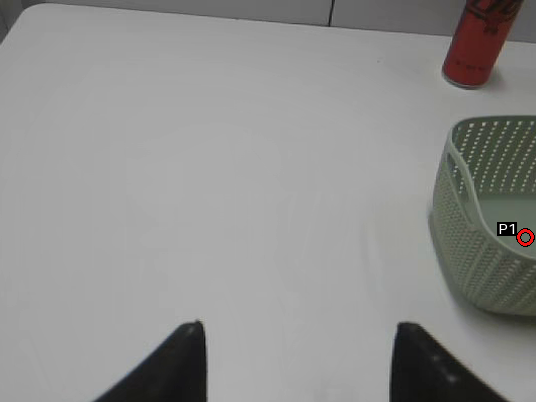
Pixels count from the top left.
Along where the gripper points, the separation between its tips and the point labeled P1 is 0.301 meters.
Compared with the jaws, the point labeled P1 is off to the right.
